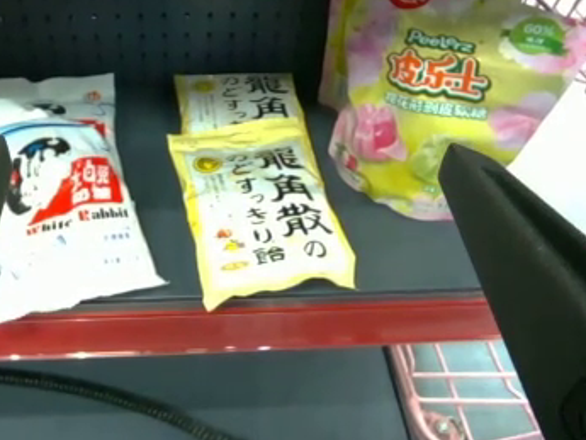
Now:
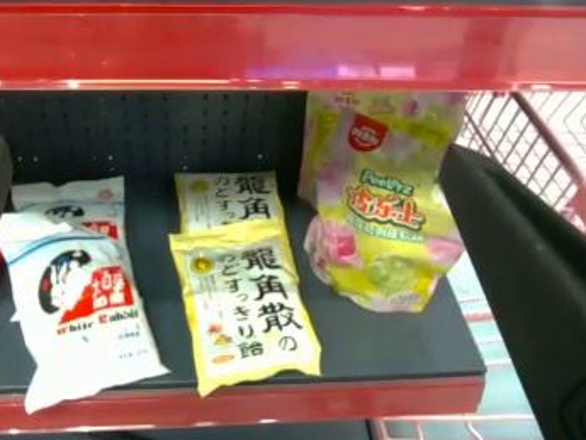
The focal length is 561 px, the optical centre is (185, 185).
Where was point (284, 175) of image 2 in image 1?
[303, 78]
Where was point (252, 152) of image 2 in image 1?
[265, 46]
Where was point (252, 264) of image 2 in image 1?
[268, 163]
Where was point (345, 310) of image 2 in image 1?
[382, 218]
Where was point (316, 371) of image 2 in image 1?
[350, 283]
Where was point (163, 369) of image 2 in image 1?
[159, 280]
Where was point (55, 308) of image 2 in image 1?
[25, 207]
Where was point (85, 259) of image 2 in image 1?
[63, 147]
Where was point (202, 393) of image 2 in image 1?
[209, 306]
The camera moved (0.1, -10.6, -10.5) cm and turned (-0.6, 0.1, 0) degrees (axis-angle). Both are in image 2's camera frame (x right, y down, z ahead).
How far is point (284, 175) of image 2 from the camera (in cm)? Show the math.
Match in image 1: (303, 78)
Lens distortion: small
Corrected for the turn = (303, 78) rotated by (0.6, -0.1, 0) degrees = (302, 72)
Parallax in y = 72 - 175 = -103 px
Pixels from centre = 72 - 185 = -113 px
Depth = (focal length × move down - pixels from centre × move ahead) / parallax = (561 × (-10.6) - (-113) × (-10.5)) / (-103) = (-5946.6 - 1186.5) / (-103) = -7133.1 / (-103) = 69.3 cm
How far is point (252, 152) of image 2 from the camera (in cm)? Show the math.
Match in image 1: (265, 46)
Lens distortion: small
Corrected for the turn = (265, 46) rotated by (0.6, -0.1, 0) degrees = (264, 40)
Parallax in y = 40 - 152 = -112 px
Pixels from centre = 40 - 185 = -145 px
Depth = (focal length × move down - pixels from centre × move ahead) / parallax = (561 × (-10.6) - (-145) × (-10.5)) / (-112) = (-5946.6 - 1522.5) / (-112) = -7469.1 / (-112) = 66.7 cm
